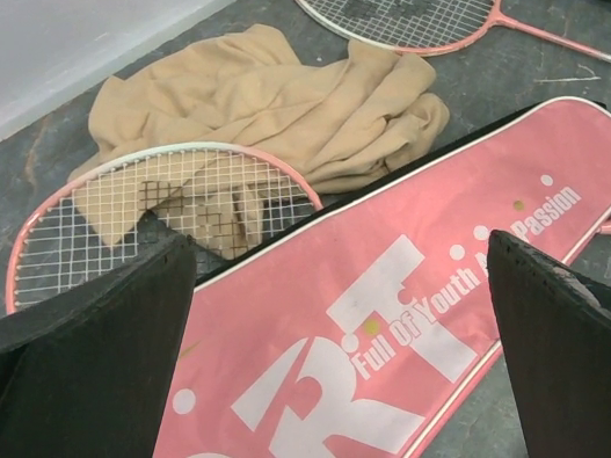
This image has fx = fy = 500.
Horizontal alignment with the thin pink racket at (217, 194) requires moving which way, left or right? Answer in a sentence.
Relative to my fingers, the thin pink racket at (217, 194) is on my left.
gripper pushed 3.1 inches where it points... still short of the pink cover at (340, 347)? Return a boolean.
False
how far ahead of the gripper tips is the thin pink racket at (217, 194) along its axis
No need to be exact. Answer in a sentence.
The forward offset of the thin pink racket at (217, 194) from the gripper's fingertips along the gripper's axis is 6 inches.
